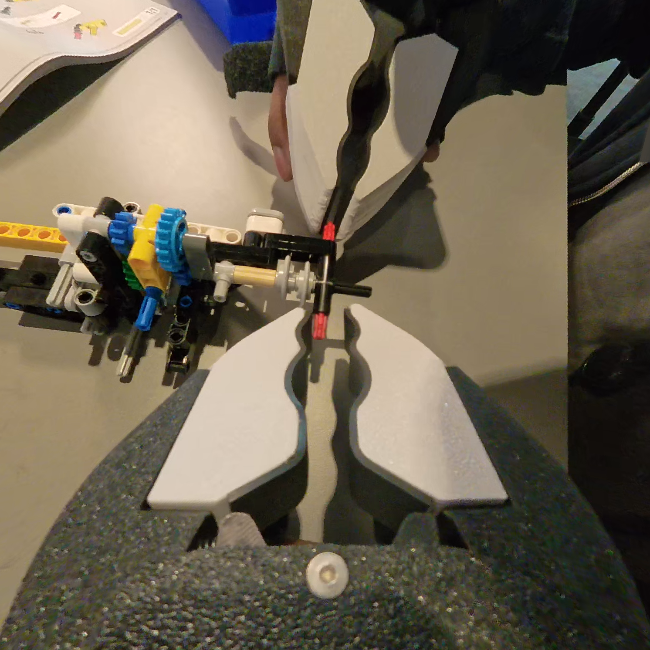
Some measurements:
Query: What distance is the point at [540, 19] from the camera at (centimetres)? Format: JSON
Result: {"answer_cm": 25.6}
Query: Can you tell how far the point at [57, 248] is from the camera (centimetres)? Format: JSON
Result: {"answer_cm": 15.1}
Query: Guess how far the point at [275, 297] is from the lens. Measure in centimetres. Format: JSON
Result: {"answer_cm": 18.1}
